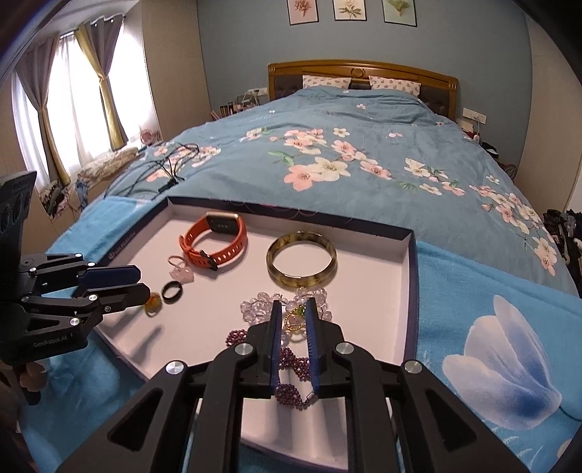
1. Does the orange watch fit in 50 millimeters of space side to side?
no
